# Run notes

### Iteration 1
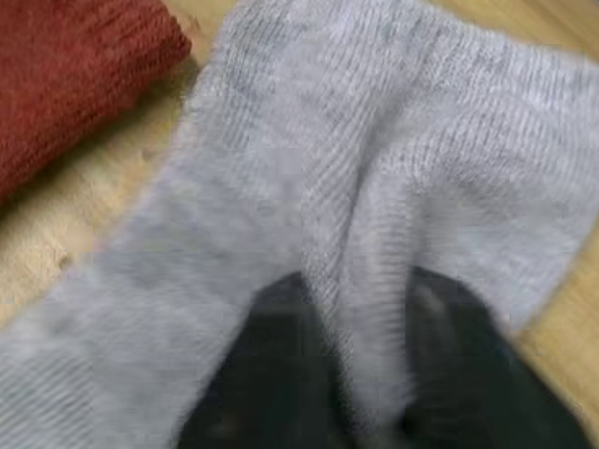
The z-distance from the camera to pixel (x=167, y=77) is 5 inches.
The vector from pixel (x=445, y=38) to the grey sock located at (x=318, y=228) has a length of 2 inches.
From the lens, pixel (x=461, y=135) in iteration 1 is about 4 inches away.

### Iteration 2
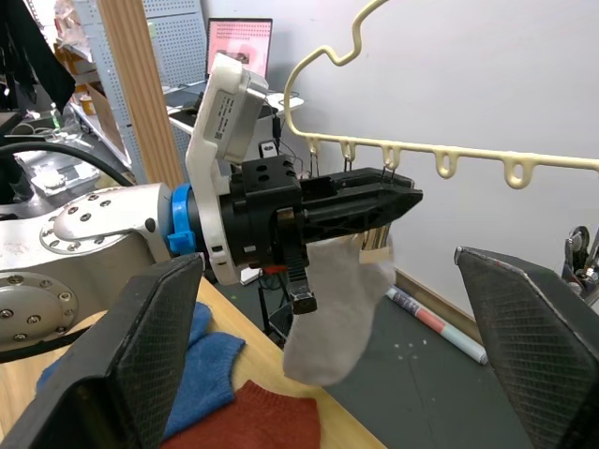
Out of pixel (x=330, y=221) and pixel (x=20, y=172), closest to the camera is pixel (x=330, y=221).
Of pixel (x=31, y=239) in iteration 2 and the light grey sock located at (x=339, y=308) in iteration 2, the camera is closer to pixel (x=31, y=239) in iteration 2.

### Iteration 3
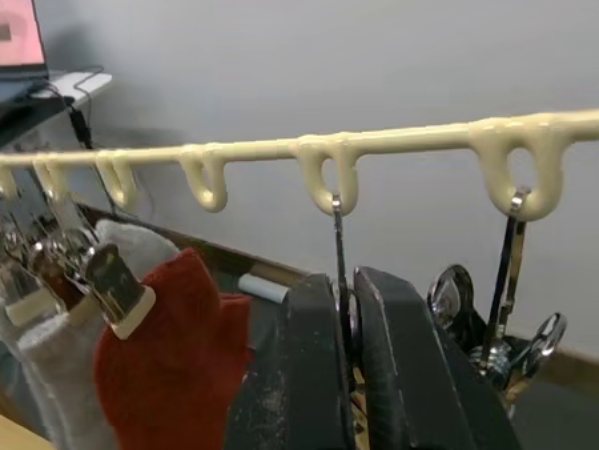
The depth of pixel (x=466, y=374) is 3 inches.
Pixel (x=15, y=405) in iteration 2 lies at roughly 14 inches from the camera.
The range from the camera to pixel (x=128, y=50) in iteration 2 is 16 inches.
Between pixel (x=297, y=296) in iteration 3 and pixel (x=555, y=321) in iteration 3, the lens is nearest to pixel (x=297, y=296) in iteration 3.
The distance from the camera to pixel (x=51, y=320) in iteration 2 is 7 inches.
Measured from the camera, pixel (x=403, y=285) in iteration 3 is 4 inches away.
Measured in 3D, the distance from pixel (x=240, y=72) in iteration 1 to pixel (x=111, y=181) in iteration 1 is 1 inch.
